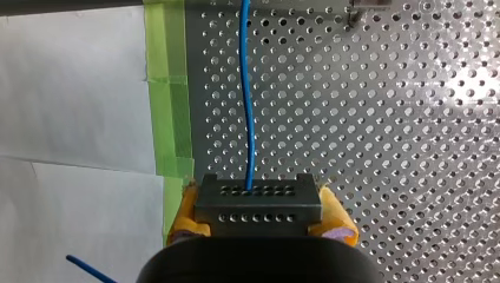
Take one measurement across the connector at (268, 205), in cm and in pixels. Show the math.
Actual size ≈ 4.1 cm
Edge pixels: (195, 205), (320, 205)
Apparent size = 320 - 195 = 125 px
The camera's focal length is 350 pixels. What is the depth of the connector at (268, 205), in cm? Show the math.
Depth = focal length × actual size / apparent size = 350 × 4.1 / 125 = 11.5 cm
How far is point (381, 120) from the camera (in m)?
0.404
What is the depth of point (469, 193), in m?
0.402
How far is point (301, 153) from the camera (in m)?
0.423
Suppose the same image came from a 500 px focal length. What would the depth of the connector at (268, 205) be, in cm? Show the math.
Depth = focal length × actual size / apparent size = 500 × 4.1 / 125 = 16.4 cm
